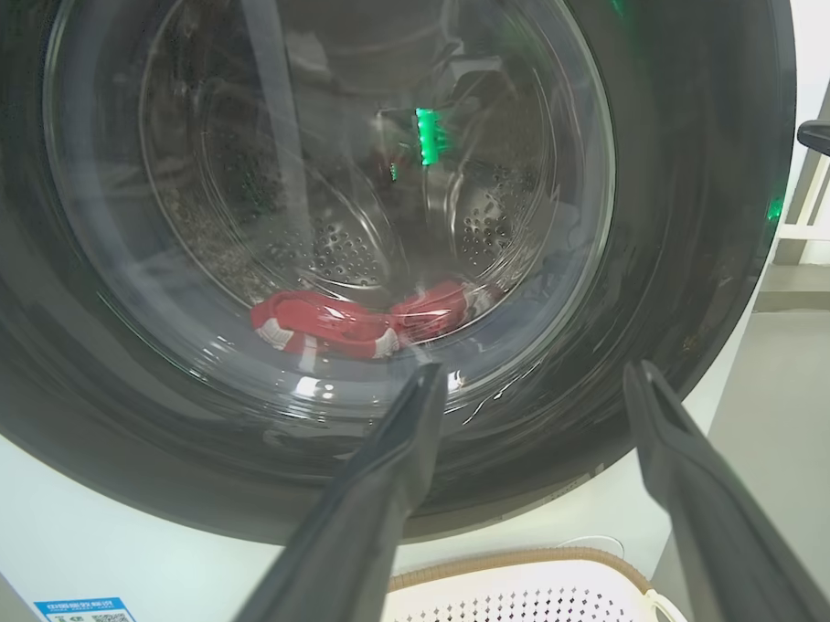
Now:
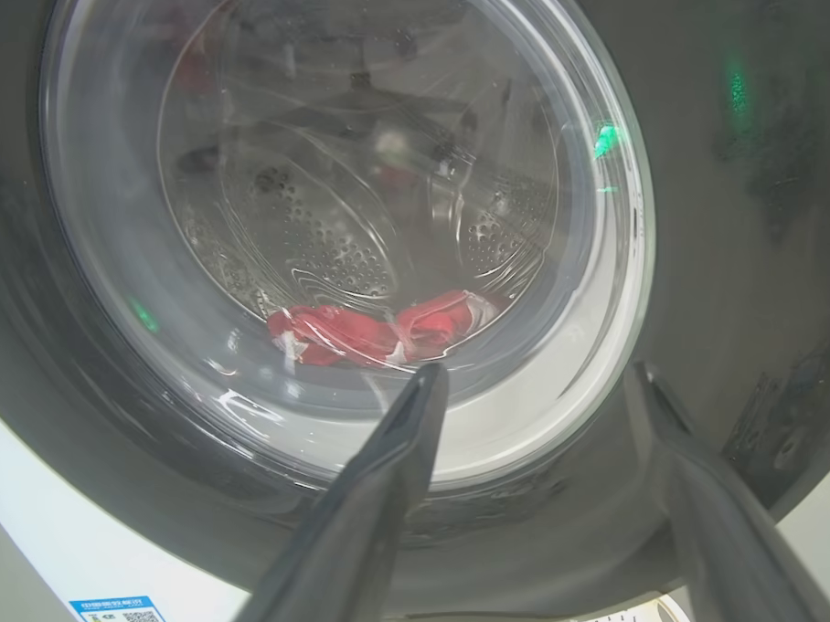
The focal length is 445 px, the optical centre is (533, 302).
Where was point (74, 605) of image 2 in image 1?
[40, 606]
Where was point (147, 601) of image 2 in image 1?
[118, 603]
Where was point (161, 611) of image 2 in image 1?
[133, 613]
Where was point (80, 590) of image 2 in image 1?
[48, 590]
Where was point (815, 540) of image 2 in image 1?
[810, 542]
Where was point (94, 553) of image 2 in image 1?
[61, 551]
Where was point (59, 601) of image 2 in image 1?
[23, 601]
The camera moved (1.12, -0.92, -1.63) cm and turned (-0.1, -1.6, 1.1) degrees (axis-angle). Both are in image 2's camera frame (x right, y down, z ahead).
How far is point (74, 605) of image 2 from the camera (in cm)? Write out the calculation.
Match in image 1: (40, 606)
Lens distortion: too large to triangulate
Depth ≈ 34.9 cm
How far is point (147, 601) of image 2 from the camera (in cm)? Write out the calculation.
Match in image 1: (118, 603)
Lens distortion: too large to triangulate
Depth ≈ 36.3 cm
